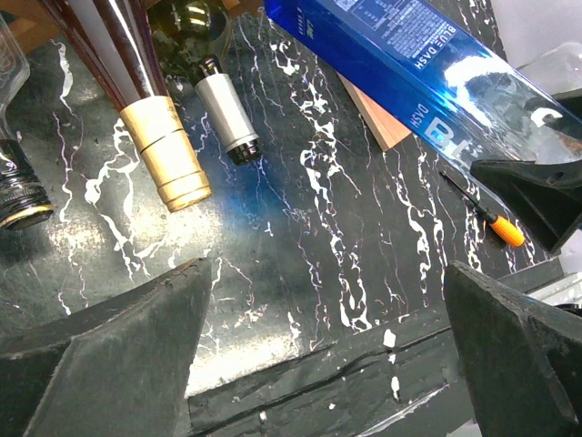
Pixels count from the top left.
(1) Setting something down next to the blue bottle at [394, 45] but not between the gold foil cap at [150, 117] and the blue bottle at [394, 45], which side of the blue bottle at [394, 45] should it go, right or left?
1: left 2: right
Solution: 2
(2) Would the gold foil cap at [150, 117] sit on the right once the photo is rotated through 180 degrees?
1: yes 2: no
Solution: 1
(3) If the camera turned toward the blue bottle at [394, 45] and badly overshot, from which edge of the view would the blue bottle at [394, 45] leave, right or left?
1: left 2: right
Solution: 1
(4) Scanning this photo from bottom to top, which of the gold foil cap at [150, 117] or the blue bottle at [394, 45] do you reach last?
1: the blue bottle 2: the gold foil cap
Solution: 1
